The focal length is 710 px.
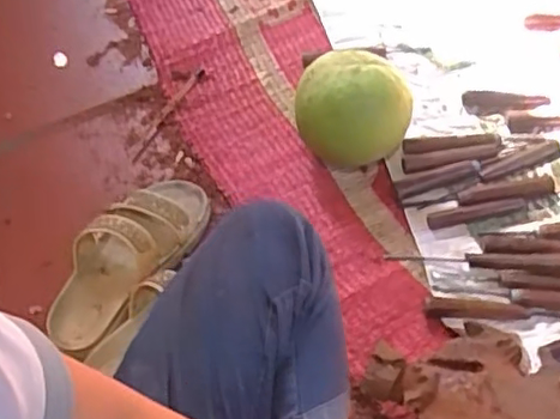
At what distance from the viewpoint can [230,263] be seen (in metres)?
0.576

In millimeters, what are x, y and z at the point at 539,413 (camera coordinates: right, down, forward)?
(218, 171, 611)

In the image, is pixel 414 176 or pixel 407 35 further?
pixel 407 35

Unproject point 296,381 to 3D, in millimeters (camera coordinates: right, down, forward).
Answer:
(12, 129, 543)

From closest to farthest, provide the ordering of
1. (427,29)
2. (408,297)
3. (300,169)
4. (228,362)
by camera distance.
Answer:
1. (228,362)
2. (408,297)
3. (300,169)
4. (427,29)

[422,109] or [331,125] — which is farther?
[422,109]

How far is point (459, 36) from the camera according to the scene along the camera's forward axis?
951 mm

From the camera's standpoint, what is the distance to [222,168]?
884 millimetres

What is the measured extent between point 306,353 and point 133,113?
1.643 feet

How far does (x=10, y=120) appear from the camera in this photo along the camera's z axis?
933 millimetres

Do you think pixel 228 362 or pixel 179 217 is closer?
pixel 228 362

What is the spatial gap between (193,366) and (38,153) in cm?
47.6

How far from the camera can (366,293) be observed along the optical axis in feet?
2.567

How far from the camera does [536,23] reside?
37.44 inches

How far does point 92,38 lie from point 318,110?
40.5 cm

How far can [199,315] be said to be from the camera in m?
0.552

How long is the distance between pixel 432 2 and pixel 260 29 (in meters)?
0.249

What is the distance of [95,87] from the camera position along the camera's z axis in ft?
3.237

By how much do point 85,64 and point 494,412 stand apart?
2.314 feet

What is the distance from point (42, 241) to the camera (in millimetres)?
857

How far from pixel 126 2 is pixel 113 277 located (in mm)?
480

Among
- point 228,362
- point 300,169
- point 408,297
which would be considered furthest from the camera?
point 300,169

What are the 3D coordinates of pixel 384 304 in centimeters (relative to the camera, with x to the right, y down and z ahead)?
(11.2, 10.2, 77.3)
